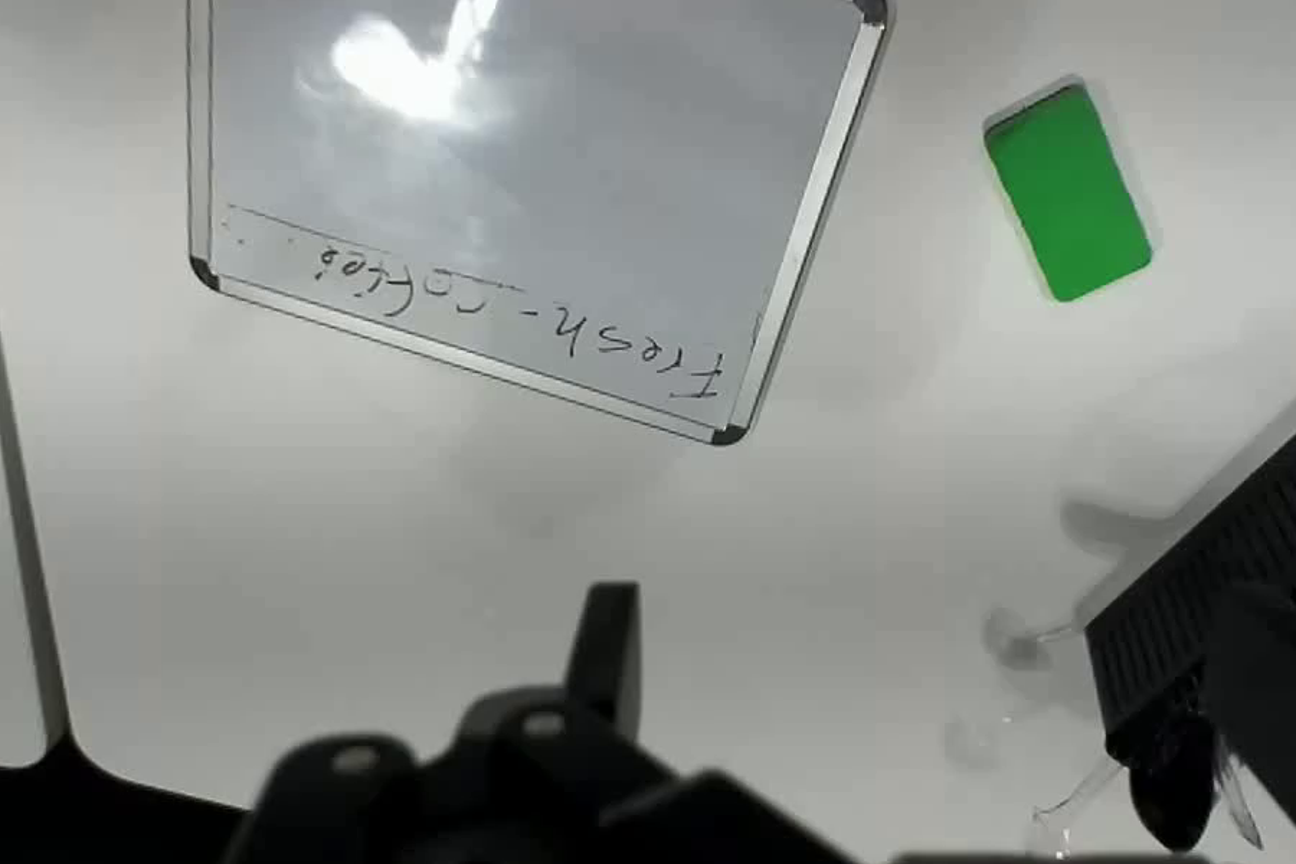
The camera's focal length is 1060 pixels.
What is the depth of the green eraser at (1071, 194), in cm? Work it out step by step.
True span ≈ 10.5 cm
Edges: (1030, 106), (1111, 281)
Span in pixels = sqrt((1111 - 1030)^2 + (281 - 106)^2) = 193 px
Distance from the camera = focal length * true span / span in pixels = 1060 * 10.5 / 193 = 57.7 cm
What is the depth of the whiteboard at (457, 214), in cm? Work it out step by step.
True span ≈ 37.5 cm
Edges: (190, 214), (821, 214)
Span in pixels = 821 - 190 = 631 px
Distance from the camera = focal length * true span / span in pixels = 1060 * 37.5 / 631 = 63.0 cm
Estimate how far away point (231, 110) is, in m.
0.595
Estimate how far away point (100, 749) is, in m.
0.908
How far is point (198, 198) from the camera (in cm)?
62.5
